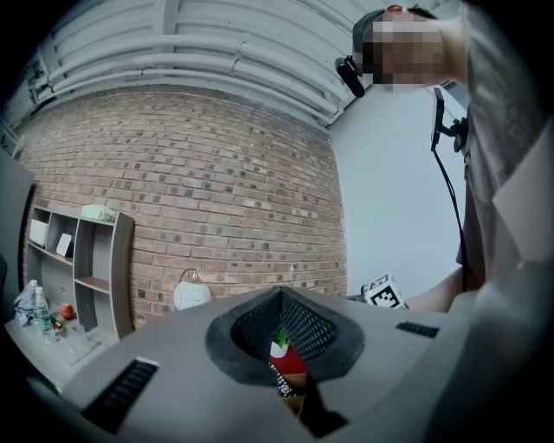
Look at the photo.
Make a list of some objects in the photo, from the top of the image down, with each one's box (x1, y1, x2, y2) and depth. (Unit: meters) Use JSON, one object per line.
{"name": "white round bag", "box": [174, 268, 211, 310], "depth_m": 0.359}
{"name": "black and white marker cube", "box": [365, 273, 405, 308], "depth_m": 0.208}

